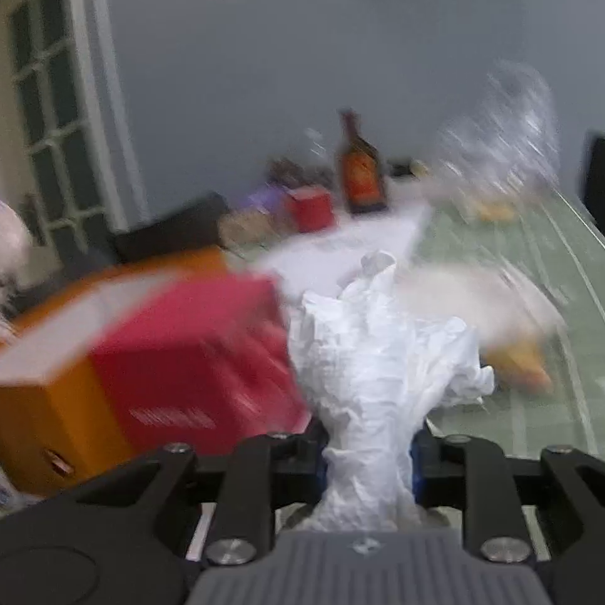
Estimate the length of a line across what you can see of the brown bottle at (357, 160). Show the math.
True size ≈ 9.1 cm
Endpoints: (340, 164), (378, 157)
Apparent size = sqrt((378 - 340)^2 + (164 - 157)^2) = 39 px
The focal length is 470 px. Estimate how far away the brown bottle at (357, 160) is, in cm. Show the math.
Distance from the camera = focal length * true size / apparent size = 470 * 9.1 / 39 = 109.7 cm
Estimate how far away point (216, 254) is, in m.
0.500
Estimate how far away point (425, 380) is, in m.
0.120
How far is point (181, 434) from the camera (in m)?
0.299
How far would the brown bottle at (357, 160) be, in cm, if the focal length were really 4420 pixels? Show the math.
Distance from the camera = focal length * true size / apparent size = 4420 * 9.1 / 39 = 1031.3 cm
